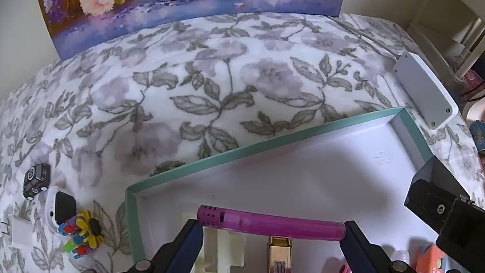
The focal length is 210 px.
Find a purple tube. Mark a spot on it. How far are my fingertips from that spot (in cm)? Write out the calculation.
Where the fingertips would meet: at (268, 219), depth ≈ 13.1 cm
Purple tube: at (270, 225), depth ≈ 10.3 cm
Forward = object depth - fingertip depth = 10.3 - 13.1 = -2.8 cm
Right of the fingertips ≈ 0.1 cm
Down from the fingertips ≈ -0.4 cm
Distance = √(forward² + right² + down²) = √((-2.8)² + 0.1² + (-0.4)²) = 2.8 cm
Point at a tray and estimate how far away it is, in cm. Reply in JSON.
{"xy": [409, 131], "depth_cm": 20.1}
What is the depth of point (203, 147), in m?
0.20
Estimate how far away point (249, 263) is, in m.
0.16
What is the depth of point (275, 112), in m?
0.22
